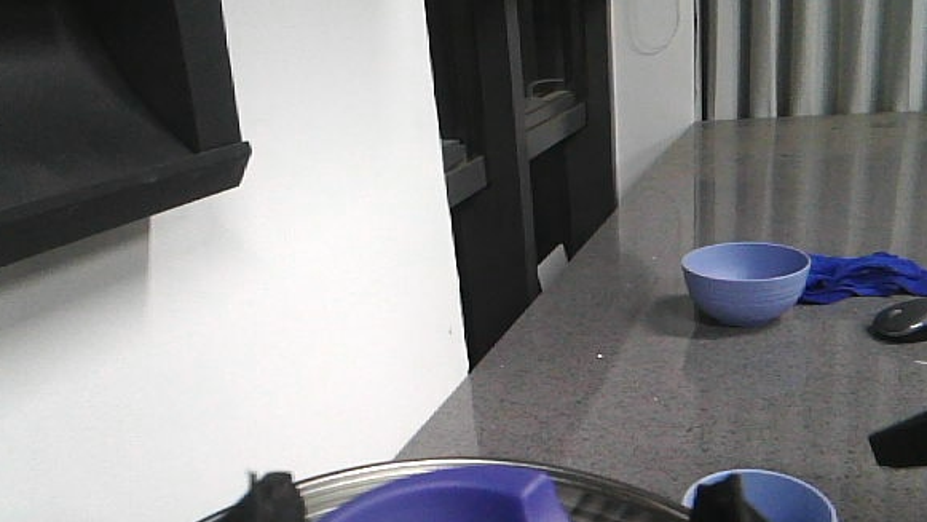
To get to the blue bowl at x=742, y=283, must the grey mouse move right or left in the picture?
left
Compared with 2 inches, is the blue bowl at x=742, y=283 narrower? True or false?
False.
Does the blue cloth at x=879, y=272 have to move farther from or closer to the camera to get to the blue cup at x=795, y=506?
closer
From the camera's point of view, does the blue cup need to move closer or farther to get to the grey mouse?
farther
